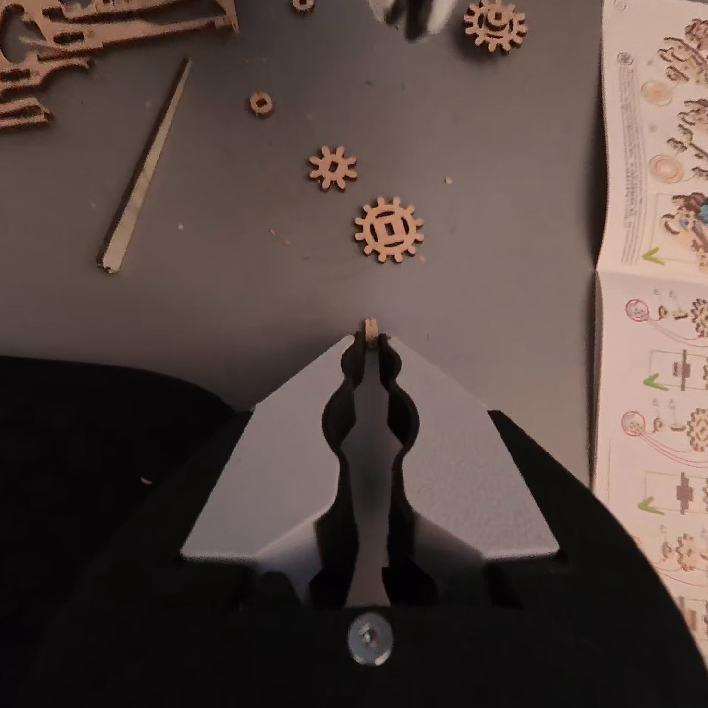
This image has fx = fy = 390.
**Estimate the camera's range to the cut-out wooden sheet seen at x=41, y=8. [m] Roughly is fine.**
0.19

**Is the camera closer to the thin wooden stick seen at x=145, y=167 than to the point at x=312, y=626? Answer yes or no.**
No

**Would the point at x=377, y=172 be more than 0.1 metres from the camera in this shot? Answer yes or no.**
Yes

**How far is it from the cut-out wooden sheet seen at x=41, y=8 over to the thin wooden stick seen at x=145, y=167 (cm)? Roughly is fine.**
9

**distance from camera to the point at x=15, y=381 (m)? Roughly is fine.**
0.14

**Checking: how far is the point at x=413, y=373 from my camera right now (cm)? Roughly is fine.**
11

